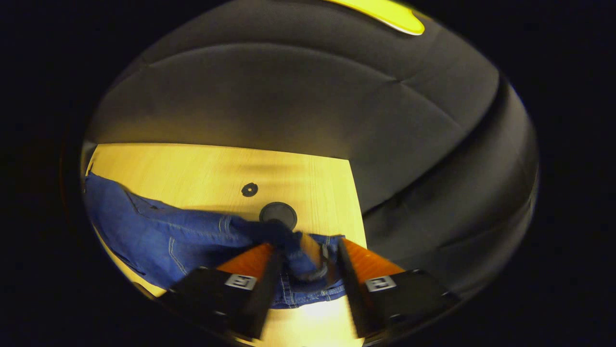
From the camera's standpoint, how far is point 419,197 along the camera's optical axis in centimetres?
45.4

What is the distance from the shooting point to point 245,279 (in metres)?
0.06

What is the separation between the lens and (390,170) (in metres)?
0.37

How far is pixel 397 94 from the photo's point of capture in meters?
0.16

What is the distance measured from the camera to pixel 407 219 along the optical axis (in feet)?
1.66

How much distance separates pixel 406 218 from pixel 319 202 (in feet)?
1.45

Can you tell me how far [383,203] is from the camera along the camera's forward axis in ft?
1.95

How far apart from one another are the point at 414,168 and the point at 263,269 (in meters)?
0.45

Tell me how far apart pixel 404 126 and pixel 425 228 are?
48.4 cm

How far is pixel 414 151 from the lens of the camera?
286 millimetres

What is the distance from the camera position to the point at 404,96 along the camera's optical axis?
161 millimetres

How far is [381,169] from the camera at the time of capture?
36.5 centimetres

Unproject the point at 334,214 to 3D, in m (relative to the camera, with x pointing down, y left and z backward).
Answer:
(0.084, -0.051, -0.299)

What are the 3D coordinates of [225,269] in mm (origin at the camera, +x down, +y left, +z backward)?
(71, 56, -76)

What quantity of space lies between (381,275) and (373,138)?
253mm

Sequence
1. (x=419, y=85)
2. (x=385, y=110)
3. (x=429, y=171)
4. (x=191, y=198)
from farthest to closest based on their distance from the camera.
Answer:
(x=429, y=171)
(x=191, y=198)
(x=385, y=110)
(x=419, y=85)

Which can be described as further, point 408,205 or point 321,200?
point 408,205

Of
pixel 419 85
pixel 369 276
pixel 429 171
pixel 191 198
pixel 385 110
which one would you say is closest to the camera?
pixel 369 276

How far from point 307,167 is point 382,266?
0.28 meters

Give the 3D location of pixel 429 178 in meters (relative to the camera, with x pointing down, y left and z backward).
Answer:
(0.005, -0.409, -0.404)

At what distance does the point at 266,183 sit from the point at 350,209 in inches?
7.35

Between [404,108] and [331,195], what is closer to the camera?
[404,108]

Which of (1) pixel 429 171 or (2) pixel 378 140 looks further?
(1) pixel 429 171
